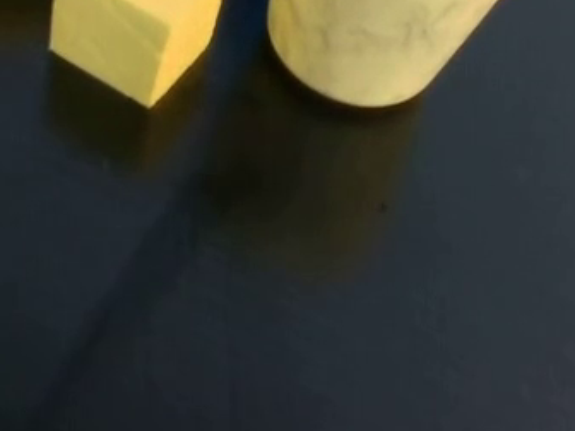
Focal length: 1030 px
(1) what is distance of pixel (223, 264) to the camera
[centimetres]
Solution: 29.0 centimetres
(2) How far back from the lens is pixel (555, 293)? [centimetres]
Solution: 31.6 centimetres
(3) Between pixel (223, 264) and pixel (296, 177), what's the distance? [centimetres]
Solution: 4.0 centimetres
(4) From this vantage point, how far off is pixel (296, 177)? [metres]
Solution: 0.313 metres
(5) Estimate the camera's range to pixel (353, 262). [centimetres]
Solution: 30.2 centimetres
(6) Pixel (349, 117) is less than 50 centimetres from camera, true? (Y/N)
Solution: Y
